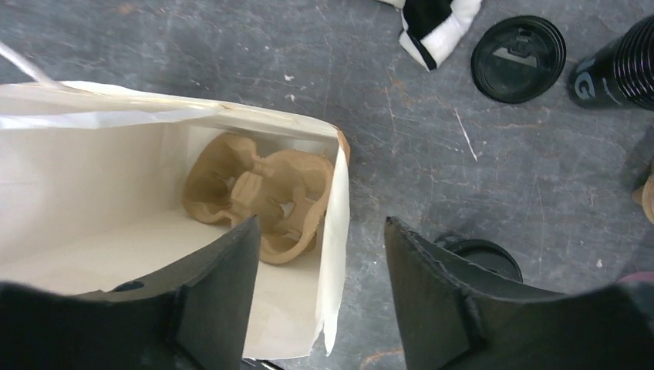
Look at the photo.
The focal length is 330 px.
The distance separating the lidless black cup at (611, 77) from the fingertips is 34 centimeters.
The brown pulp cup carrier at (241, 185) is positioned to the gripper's left.
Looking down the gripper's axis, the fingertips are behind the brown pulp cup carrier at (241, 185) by 14 centimeters.
